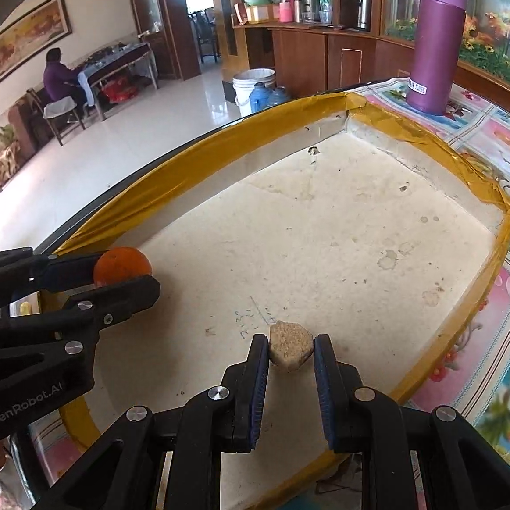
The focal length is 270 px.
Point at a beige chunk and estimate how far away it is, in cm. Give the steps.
Location: (290, 340)
Endpoints: (291, 322), (291, 371)
Size in the image = 371 - 322 = 49 px
Actual size ~ 2.3 cm
Depth = focal length * actual size / size in the image = 270 * 2.3 / 49 = 12.7 cm
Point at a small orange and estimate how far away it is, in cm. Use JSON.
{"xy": [123, 263], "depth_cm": 12.7}
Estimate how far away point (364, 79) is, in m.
1.066
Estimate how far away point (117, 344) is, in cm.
13.9
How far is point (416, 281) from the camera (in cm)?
15.3
